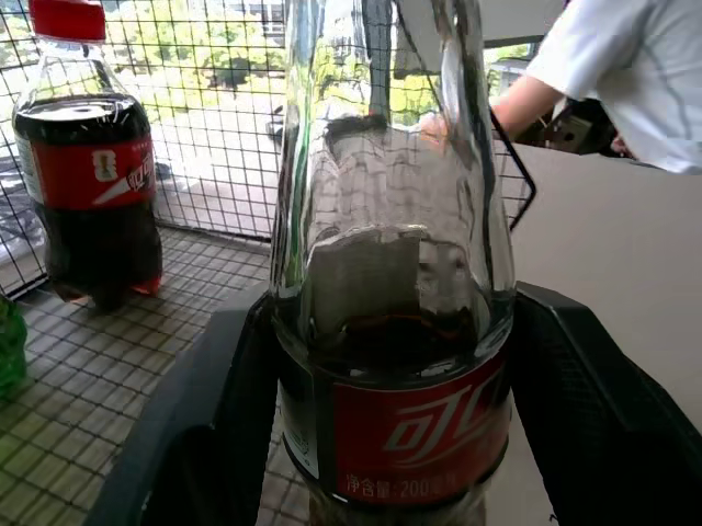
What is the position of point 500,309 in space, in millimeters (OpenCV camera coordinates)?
(26, 8, 75)

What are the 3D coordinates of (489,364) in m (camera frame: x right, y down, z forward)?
(0.023, 0.017, 0.073)

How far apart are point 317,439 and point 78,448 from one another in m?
0.158

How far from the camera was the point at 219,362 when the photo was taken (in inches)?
2.67

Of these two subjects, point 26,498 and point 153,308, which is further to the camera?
point 153,308

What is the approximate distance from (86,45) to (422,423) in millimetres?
217

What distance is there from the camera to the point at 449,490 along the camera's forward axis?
0.075 m

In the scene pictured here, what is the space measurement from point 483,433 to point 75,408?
197mm

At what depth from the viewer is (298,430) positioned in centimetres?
7.9

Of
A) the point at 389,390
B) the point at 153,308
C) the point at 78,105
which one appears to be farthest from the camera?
the point at 153,308

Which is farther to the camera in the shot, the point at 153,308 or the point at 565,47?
the point at 565,47

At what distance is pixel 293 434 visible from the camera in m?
0.081

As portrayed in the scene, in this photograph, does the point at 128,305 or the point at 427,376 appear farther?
the point at 128,305

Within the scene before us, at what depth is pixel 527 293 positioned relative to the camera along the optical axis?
0.082m

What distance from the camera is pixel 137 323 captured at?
24.9cm

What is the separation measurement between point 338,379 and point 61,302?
0.259 metres

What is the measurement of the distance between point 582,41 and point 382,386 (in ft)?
2.965

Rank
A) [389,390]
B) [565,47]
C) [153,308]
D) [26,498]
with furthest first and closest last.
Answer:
[565,47] > [153,308] > [26,498] > [389,390]

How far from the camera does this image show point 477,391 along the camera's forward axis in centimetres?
7.2

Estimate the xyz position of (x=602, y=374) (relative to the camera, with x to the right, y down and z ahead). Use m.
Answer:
(0.036, 0.016, 0.062)

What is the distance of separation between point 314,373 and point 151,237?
8.59 inches

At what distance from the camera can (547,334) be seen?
0.242ft

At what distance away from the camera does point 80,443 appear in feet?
0.599
